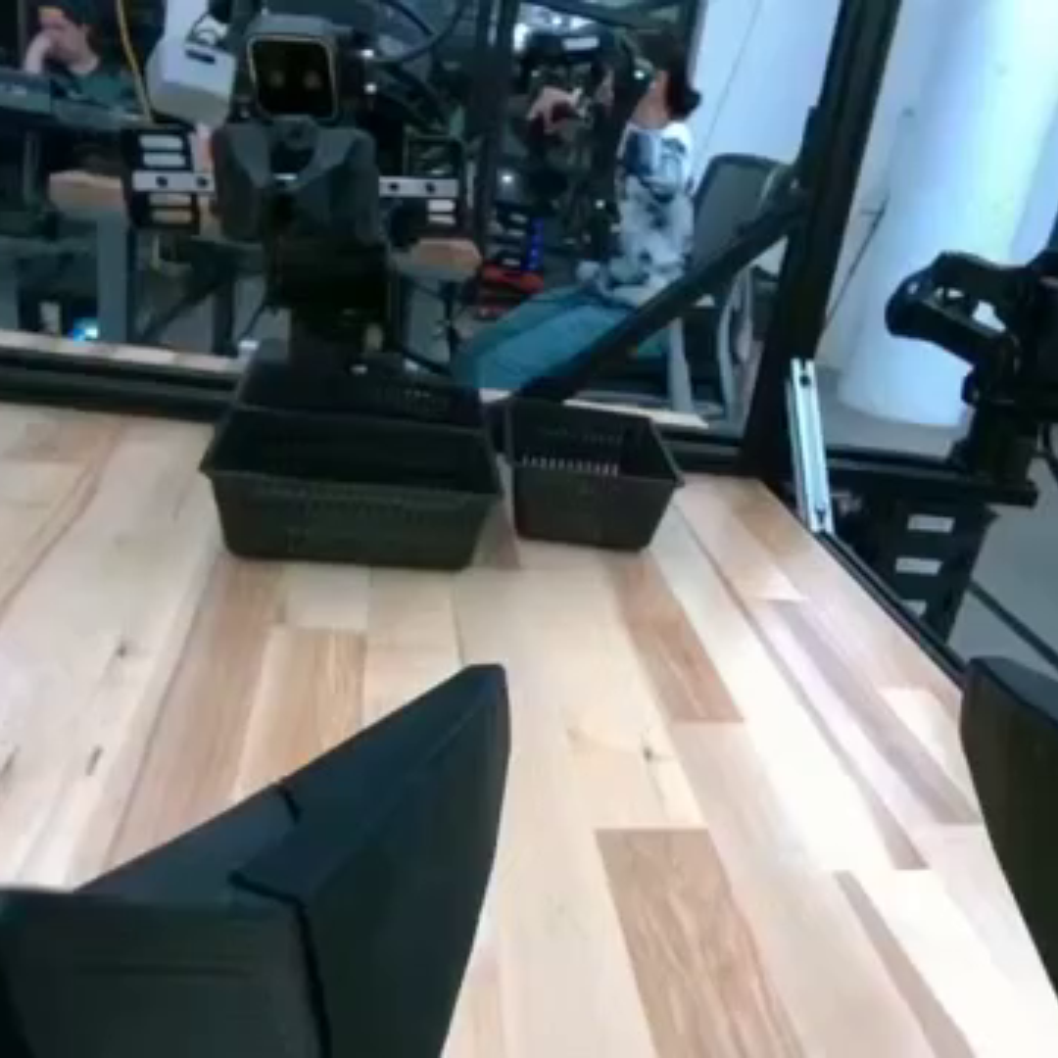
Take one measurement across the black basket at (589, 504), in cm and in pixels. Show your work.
True size: about 10.4 cm
Edge pixels: (511, 467), (674, 489)
Apparent size = sqrt((674 - 511)^2 + (489 - 467)^2) = 164 px
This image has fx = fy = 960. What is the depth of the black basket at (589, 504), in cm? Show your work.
Depth = focal length * true size / apparent size = 960 * 10.4 / 164 = 60.9 cm
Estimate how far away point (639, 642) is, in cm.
51.3
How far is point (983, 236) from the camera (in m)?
3.677
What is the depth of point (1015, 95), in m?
3.506
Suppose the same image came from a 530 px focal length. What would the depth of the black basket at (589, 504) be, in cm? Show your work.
Depth = focal length * true size / apparent size = 530 * 10.4 / 164 = 33.6 cm
